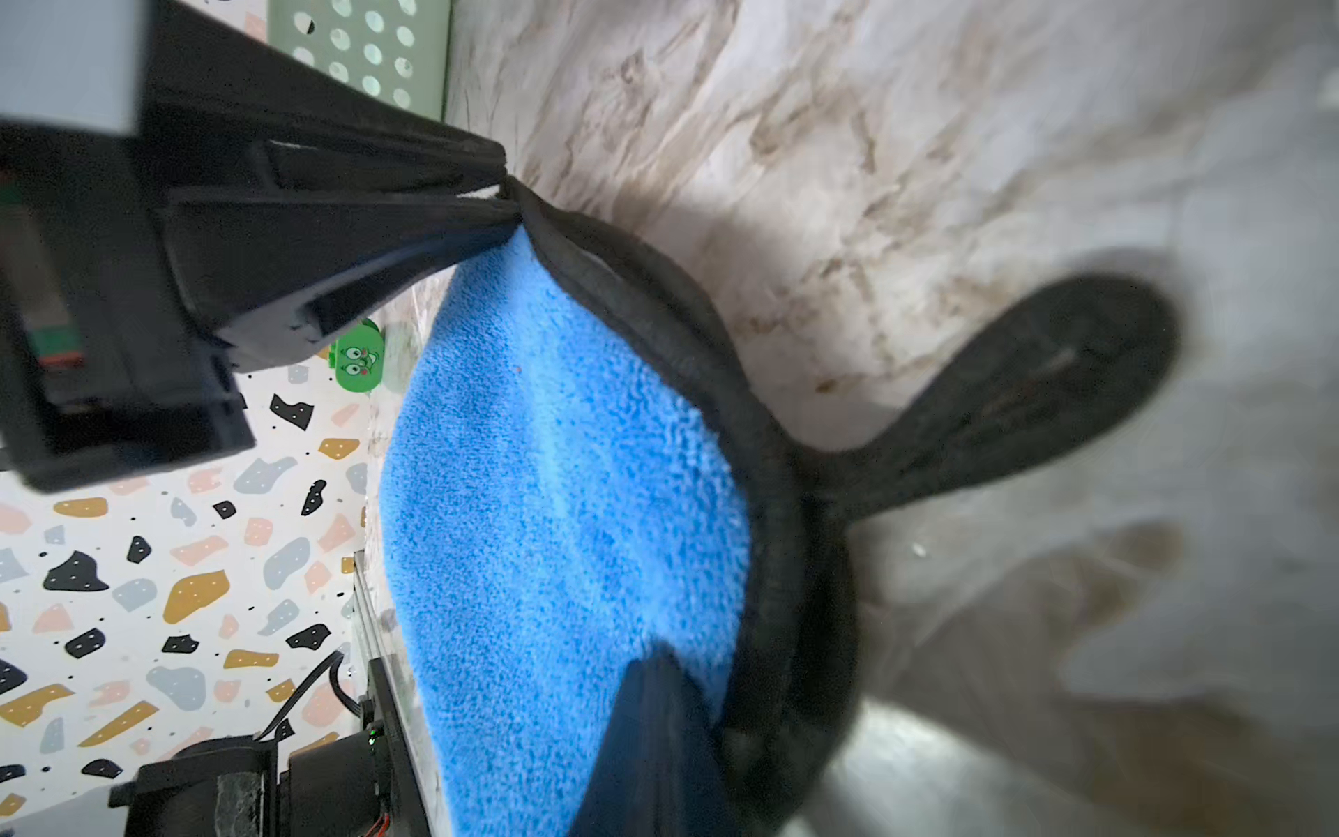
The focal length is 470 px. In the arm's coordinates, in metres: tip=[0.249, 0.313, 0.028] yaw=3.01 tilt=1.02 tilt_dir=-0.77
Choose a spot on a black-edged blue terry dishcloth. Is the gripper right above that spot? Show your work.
Black-edged blue terry dishcloth: at (565, 518)
Going straight down, the gripper lands at: (707, 666)
Error right in the image ≈ -0.023 m
Error up in the image ≈ 0.029 m
Image right, in the arm's axes = (cos(yaw), sin(yaw)) = (cos(3.01), sin(3.01)) = (-0.991, 0.131)
Image up, in the arm's axes = (-sin(yaw), cos(yaw)) = (-0.131, -0.991)
Move = error right × image right + error up × image up = -0.023 × (-0.991, 0.131) + 0.029 × (-0.131, -0.991) = (0.019, -0.032) m
New position = tip + move = (0.249, 0.313) + (0.019, -0.032) = (0.268, 0.281) m
Length of the move = √(0.019² + (-0.032)²) = 0.037 m
Lined up (within 0.02 m)? 0.037 ≥ 0.02, so no
